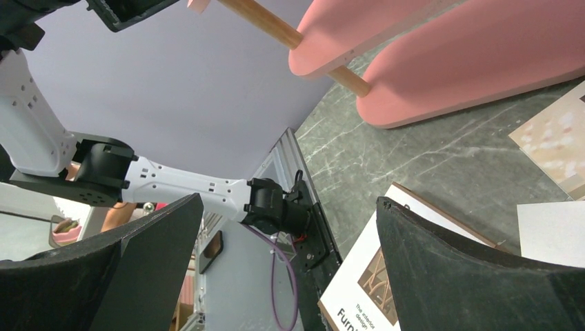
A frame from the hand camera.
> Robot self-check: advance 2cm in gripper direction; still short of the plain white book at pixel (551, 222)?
yes
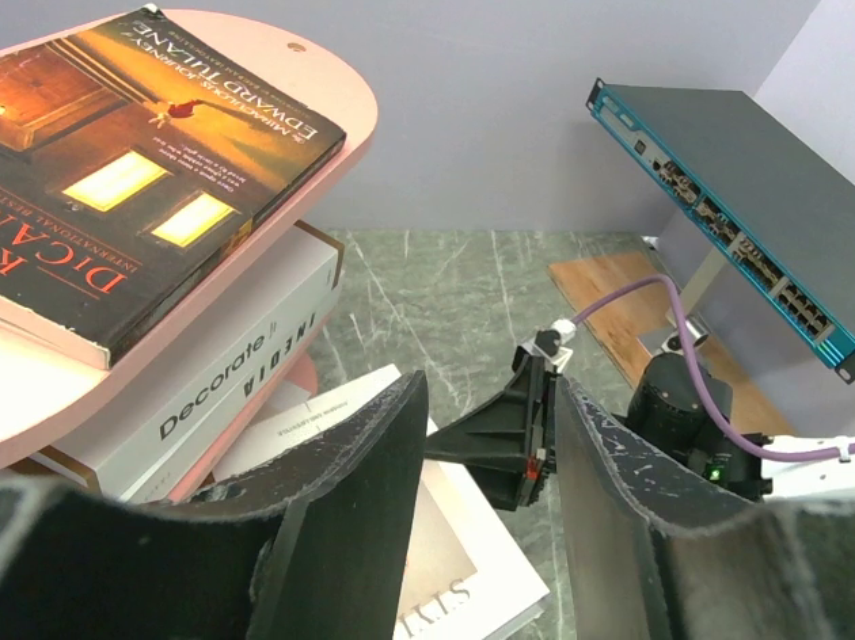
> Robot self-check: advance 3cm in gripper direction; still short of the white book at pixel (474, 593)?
no
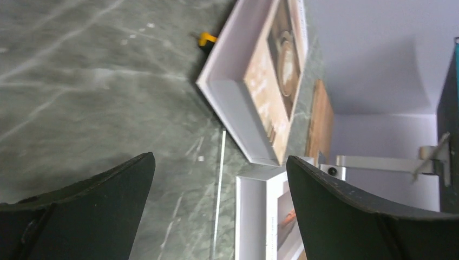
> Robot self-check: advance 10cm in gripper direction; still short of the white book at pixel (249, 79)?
no
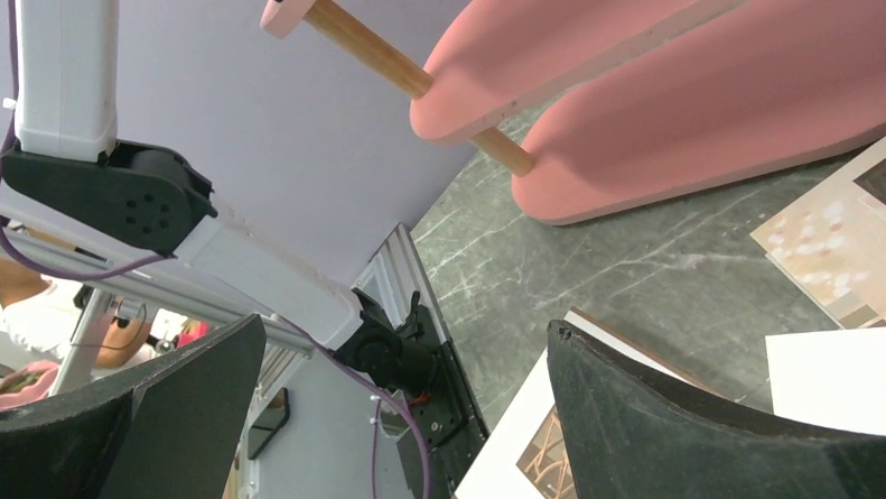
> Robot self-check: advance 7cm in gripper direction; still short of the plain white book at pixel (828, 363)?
no
